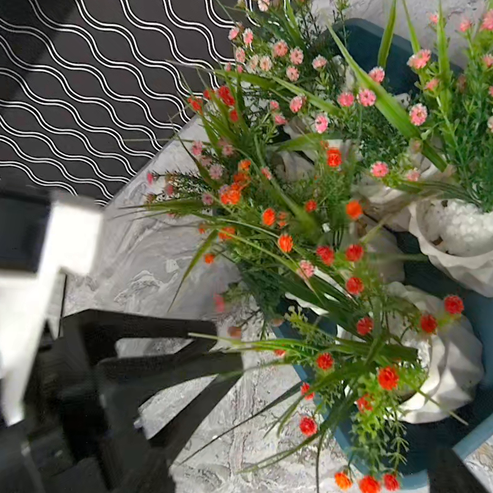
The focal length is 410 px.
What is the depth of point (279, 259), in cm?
27.0
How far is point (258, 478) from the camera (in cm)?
40.9
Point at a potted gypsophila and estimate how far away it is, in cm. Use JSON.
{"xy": [390, 353], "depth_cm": 23.0}
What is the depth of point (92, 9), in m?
0.55
